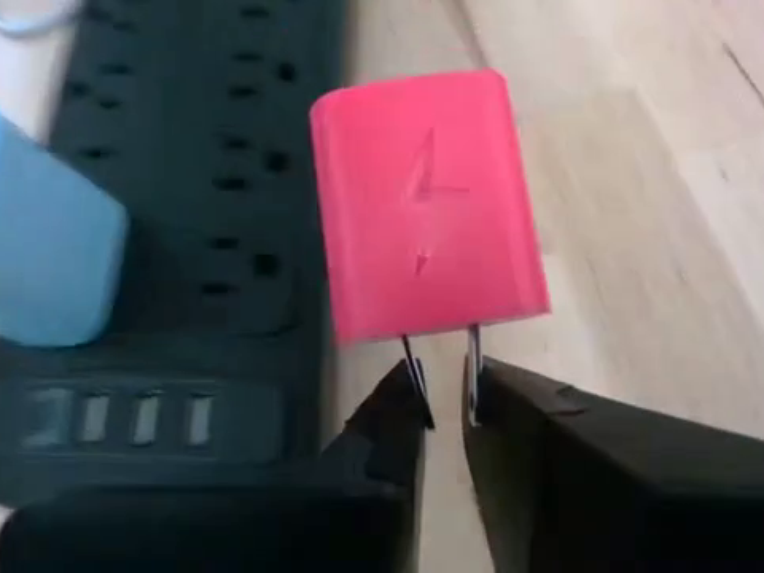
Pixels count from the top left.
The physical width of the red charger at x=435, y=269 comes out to 3.3 cm.
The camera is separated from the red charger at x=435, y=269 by 8.1 cm.
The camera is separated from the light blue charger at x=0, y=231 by 10.2 cm.
